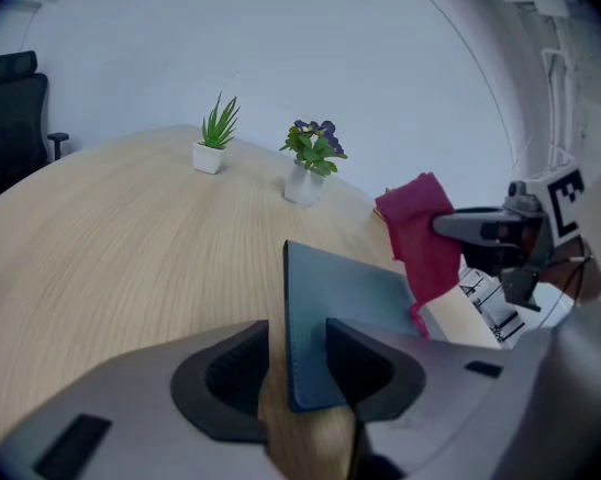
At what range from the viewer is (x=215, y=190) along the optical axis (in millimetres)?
235

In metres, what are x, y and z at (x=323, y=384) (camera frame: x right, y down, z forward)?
(0.016, 0.094, 0.087)

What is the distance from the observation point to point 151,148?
256 mm

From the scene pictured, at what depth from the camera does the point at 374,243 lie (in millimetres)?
340

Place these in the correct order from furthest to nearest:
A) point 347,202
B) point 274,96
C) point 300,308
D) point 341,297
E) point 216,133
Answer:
point 274,96 → point 347,202 → point 216,133 → point 341,297 → point 300,308

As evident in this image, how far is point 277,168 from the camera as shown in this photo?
1.592ft

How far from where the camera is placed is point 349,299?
162mm

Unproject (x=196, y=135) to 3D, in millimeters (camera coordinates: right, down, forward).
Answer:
(-367, -371, 464)

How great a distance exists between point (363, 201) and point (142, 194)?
2.246 ft

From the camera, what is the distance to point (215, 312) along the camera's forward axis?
107 mm

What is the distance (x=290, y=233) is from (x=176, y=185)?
18.6 cm

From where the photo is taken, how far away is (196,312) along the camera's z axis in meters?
0.100

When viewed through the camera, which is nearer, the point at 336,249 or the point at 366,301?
the point at 366,301

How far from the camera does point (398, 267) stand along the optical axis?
30.3 centimetres

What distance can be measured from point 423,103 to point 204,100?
1.242 m

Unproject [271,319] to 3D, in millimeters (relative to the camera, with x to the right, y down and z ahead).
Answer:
(-22, 63, 124)

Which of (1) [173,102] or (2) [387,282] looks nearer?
(2) [387,282]

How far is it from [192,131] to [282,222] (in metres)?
0.624

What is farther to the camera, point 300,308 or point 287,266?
point 287,266

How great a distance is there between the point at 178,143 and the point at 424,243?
0.573 meters

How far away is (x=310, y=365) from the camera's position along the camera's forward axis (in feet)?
0.314

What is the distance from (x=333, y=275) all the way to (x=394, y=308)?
0.296 ft

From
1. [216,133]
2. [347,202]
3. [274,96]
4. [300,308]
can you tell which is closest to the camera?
[300,308]
